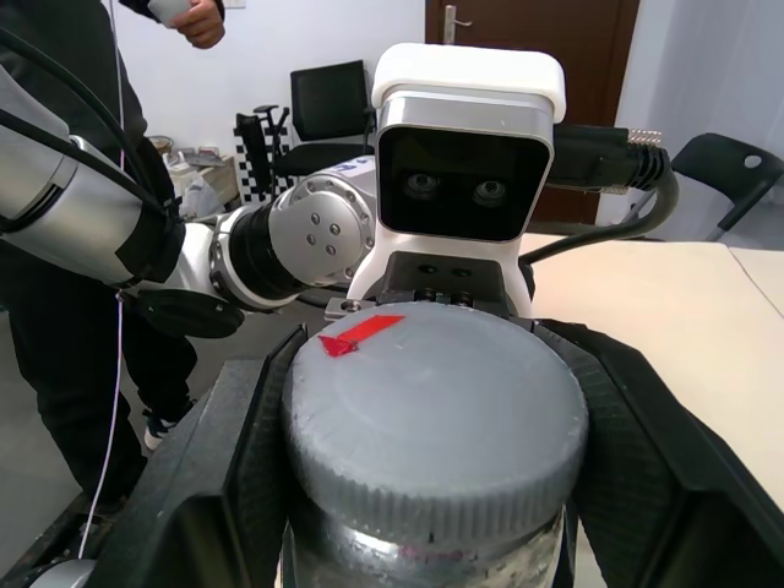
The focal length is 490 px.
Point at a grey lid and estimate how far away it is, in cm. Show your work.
Position in the image: (439, 434)
Edges: (286, 423), (587, 423)
Size in the image = 587 - 286 = 301 px
Real size ≈ 4.3 cm
Distance from the camera = focal length * real size / size in the image = 490 * 4.3 / 301 = 7.0 cm
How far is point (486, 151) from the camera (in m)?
0.116
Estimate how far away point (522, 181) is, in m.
0.124
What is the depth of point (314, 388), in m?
0.072
